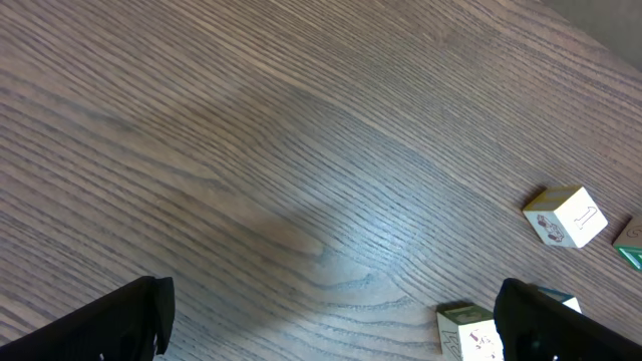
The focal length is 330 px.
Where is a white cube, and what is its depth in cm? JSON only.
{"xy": [567, 220], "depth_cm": 21.3}
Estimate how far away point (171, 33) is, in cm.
22.1
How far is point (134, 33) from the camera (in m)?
0.218
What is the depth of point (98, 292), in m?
0.198
